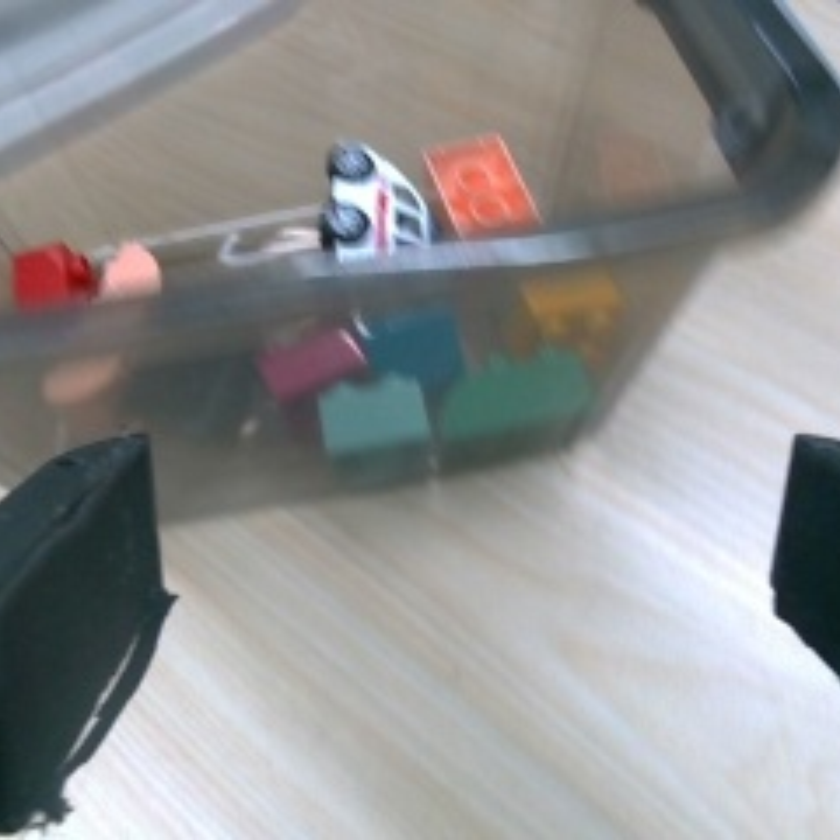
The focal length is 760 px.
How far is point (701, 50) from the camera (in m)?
0.191
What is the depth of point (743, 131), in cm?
17.6
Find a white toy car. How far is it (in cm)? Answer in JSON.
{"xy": [372, 215], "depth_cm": 25.7}
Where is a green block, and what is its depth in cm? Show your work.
Location: (372, 414)
Edges: (323, 438), (427, 425)
Size in pixels = sqrt((427 - 323)**2 + (438 - 425)**2) = 105 px
True size ~ 3.1 cm
Distance from the camera = focal length * true size / size in pixels = 760 * 3.1 / 105 = 22.4 cm
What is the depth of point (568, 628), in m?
0.233
